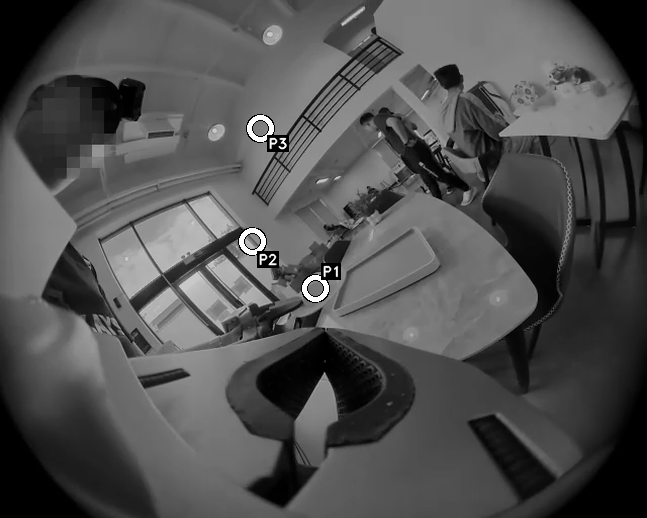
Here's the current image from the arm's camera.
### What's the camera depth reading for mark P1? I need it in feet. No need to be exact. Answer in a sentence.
The picture puts mark P1 at a depth of 1 foot.

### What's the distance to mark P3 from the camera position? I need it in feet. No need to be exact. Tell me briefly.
Mark P3 sits 12 feet from the camera.

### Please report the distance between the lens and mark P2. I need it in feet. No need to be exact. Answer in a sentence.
The z-distance from the camera to mark P2 is 14 feet.

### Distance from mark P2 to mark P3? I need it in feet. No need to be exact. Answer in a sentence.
Going straight from mark P3 to mark P2 covers 11 feet.

